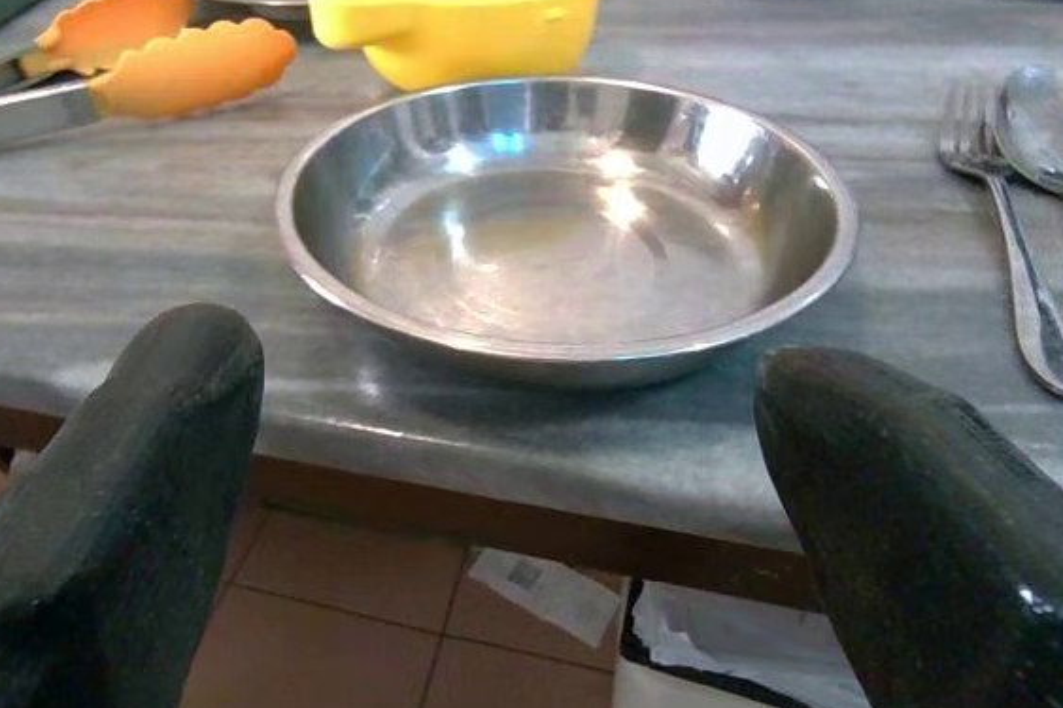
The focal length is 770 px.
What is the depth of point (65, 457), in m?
0.065
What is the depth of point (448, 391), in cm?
19.9
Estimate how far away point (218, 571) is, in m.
0.087
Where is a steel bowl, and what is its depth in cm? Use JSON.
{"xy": [565, 225], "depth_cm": 25.3}
